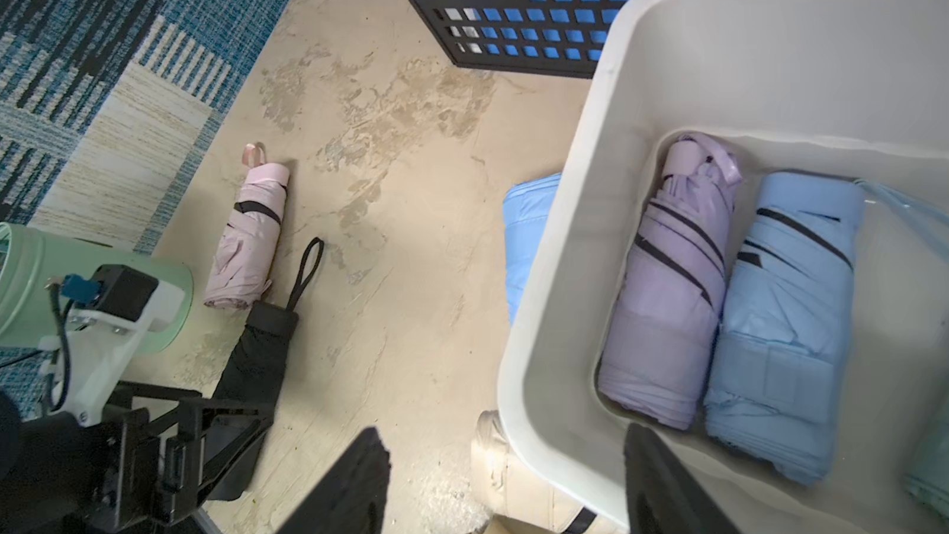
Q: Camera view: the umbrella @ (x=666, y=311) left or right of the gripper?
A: Pretty sure it's right.
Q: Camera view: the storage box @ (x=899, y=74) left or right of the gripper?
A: Pretty sure it's right.
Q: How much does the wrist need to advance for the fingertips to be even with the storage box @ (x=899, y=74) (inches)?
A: Around 5.4 inches to go.
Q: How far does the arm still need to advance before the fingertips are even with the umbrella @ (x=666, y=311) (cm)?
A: 12.1 centimetres along the approach axis.
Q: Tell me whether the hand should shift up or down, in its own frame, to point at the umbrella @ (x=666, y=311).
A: It's down in the gripper's frame.
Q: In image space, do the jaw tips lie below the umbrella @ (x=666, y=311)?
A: Yes.
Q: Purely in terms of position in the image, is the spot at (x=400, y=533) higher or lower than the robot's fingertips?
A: In the image, the spot at (x=400, y=533) appears lower than the robot's fingertips.
